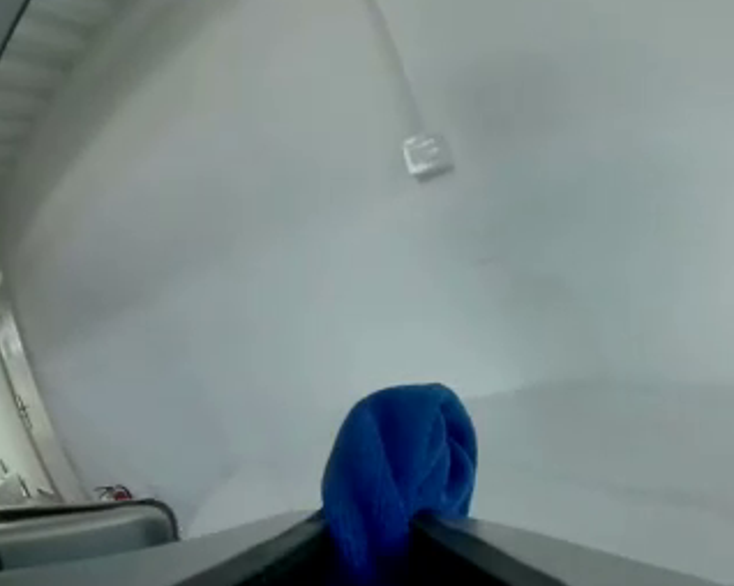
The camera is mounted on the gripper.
### What is the depth value of the cloth located at column 398, row 464, in millimeters? Reply in plain English.
I'd estimate 92 mm.

### The cloth located at column 398, row 464 and the point at column 146, row 335: distance, in millimeters? Reply in plain English.
Straight line: 1525 mm.

### Of the point at column 608, row 333 and the point at column 146, row 335, which one is farther from the camera? Reply in plain English.
The point at column 146, row 335 is more distant.

